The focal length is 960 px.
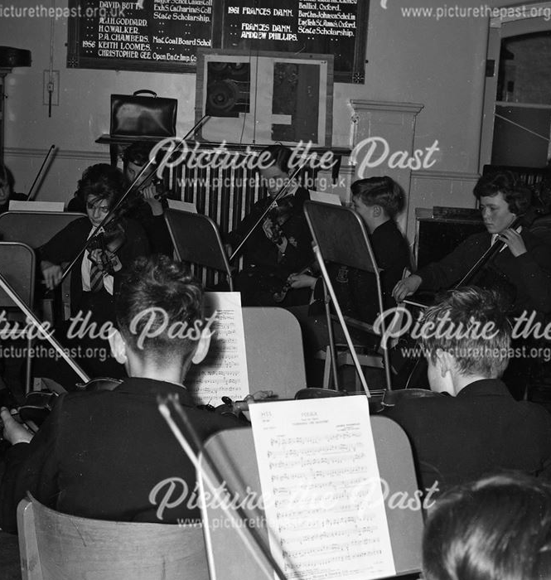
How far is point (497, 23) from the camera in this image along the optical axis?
20.3 ft

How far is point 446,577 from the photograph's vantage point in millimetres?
823

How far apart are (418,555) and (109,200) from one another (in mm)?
2592

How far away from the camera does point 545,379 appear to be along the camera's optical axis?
5.00 meters

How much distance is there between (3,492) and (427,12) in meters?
5.15

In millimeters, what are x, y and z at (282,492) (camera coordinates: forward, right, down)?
(1439, 10, 305)

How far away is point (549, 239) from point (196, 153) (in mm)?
2782

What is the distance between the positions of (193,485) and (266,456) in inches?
9.1

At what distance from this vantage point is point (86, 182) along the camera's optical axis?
3893 mm

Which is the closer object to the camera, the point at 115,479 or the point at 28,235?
the point at 115,479

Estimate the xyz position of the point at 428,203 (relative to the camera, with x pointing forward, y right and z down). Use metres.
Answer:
(6.29, 1.00, -0.56)

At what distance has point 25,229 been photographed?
4.10 meters

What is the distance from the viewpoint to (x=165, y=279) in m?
1.92

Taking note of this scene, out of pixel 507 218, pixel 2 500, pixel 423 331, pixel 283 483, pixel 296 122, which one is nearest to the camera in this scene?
pixel 283 483

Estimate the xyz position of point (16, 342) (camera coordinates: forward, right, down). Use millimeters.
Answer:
(4427, -1183, 242)

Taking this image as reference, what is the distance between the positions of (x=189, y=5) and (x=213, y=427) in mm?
4855

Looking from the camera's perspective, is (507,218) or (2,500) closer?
(2,500)

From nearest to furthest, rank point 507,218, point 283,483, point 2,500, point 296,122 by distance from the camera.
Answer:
point 283,483, point 2,500, point 507,218, point 296,122

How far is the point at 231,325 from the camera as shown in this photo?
2.41 m

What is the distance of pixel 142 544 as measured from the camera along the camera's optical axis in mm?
1397

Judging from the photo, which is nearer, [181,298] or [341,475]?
[341,475]

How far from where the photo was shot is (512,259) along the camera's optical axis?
139 inches

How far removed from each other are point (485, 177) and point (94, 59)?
3.26 meters
